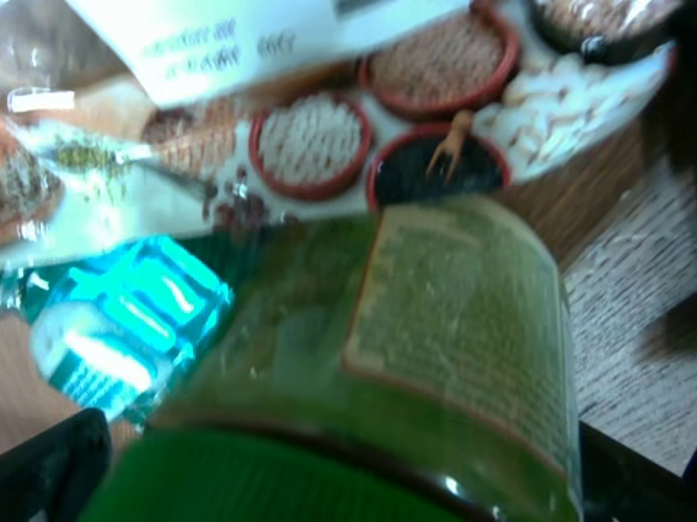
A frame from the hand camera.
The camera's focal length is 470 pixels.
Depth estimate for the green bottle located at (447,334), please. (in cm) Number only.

6.6

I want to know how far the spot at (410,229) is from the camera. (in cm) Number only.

7.9

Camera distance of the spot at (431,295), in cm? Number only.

7.0

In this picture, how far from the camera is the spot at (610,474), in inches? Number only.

2.9

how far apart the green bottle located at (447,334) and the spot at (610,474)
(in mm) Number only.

35

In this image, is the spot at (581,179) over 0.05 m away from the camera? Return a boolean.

True

